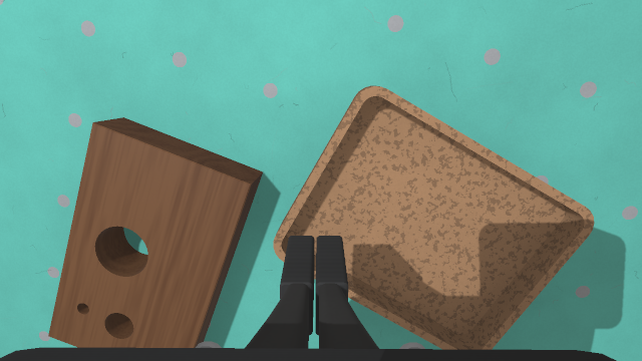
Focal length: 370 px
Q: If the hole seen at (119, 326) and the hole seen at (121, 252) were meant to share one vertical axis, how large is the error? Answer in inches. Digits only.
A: 1.6
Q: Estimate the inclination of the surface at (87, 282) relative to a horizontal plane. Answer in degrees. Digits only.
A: 0
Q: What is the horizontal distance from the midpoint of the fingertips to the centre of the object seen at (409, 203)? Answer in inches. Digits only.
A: 1.8
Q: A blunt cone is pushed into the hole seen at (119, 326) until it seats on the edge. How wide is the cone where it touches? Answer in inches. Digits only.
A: 0.6
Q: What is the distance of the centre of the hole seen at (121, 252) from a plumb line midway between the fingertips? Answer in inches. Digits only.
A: 3.8
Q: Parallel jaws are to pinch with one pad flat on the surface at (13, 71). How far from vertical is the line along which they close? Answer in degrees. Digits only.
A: 0
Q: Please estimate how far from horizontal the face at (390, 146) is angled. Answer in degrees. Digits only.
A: 0
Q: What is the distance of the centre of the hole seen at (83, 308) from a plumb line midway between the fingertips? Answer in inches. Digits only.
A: 5.1
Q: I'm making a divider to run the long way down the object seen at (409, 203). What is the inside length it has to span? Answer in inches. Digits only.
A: 4.3
